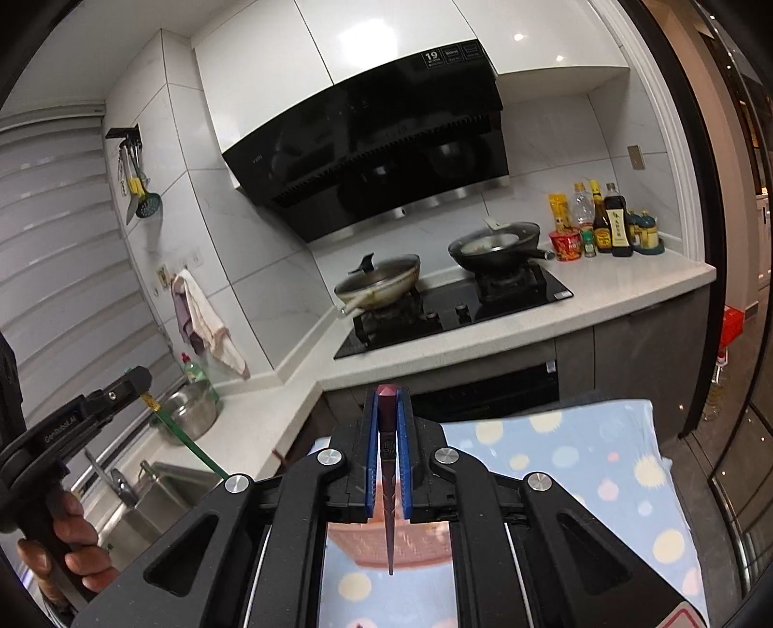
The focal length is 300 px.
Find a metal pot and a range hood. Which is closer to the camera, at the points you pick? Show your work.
Metal pot: pixel (371, 286), depth ≈ 93.2 cm
Range hood: pixel (401, 136), depth ≈ 77.8 cm
Depths: 77.8 < 93.2
Answer: range hood
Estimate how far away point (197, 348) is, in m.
0.877
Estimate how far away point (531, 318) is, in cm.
72.1
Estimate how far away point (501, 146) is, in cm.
87.1
